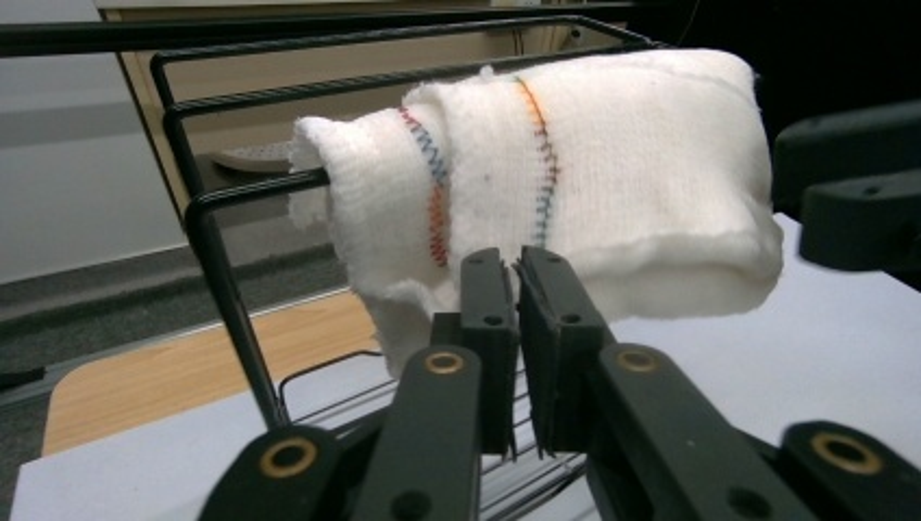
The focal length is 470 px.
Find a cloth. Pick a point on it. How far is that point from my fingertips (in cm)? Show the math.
Where the fingertips would meet: pixel (501, 291), depth ≈ 11.4 cm
Cloth: pixel (609, 163), depth ≈ 13.5 cm
Ahead = object depth − fingertip depth = 13.5 − 11.4 = 2.1 cm
Right of the fingertips ≈ 3.3 cm
Down from the fingertips ≈ -3.5 cm
Total distance = √(ahead² + right² + down²) = √(2.1² + 3.3² + (-3.5)²) = 5.2 cm
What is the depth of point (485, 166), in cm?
12.8
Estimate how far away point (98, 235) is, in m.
1.184
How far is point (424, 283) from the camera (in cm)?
13.0
